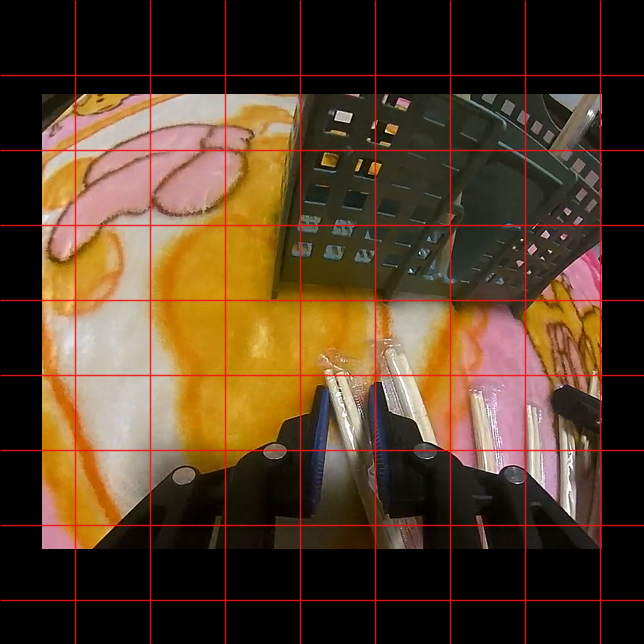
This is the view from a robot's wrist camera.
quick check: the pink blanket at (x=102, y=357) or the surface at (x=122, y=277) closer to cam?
The pink blanket at (x=102, y=357).
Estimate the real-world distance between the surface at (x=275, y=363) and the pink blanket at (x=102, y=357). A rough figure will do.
81 millimetres.
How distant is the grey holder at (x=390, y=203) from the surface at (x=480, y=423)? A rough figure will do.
112 millimetres.
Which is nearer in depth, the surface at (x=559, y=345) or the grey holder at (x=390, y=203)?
The grey holder at (x=390, y=203).
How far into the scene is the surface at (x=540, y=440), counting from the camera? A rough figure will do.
130 millimetres.
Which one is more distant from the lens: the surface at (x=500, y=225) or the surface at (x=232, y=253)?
The surface at (x=232, y=253).
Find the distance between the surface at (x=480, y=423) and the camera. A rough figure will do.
127 millimetres.
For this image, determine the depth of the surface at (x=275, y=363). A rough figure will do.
123 millimetres.
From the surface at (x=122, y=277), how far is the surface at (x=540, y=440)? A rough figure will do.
250 millimetres.
